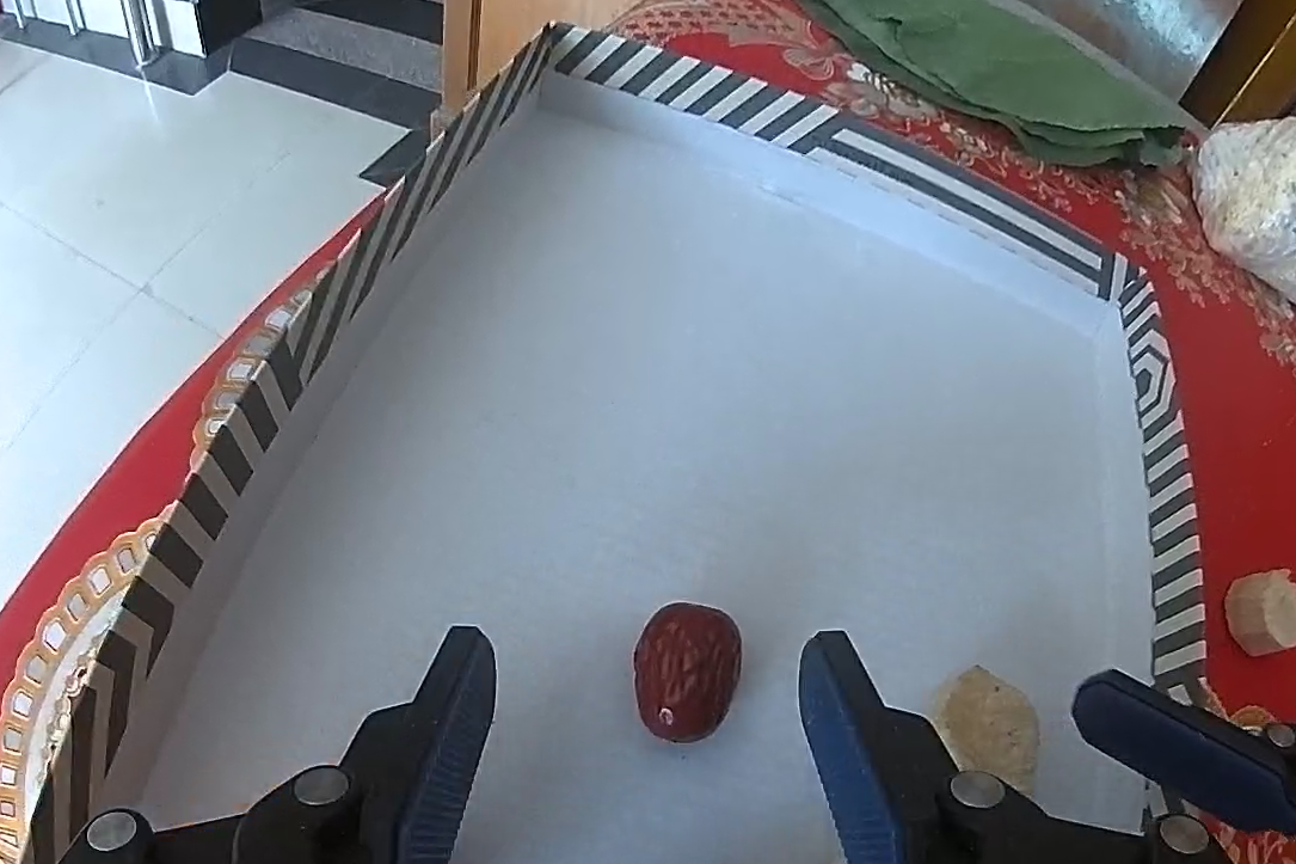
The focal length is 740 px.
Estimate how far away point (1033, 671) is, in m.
0.17
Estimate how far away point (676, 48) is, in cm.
28.1
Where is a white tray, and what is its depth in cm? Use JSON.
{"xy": [653, 363], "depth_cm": 19.2}
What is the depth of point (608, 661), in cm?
15.4
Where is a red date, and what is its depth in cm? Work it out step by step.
Position in the image: (686, 669)
Endpoints: (687, 602), (687, 743)
Size in the image = 743 - 602 = 141 px
Physical size ≈ 2.9 cm
Distance = focal length * physical size / size in the image = 740 * 2.9 / 141 = 15.2 cm
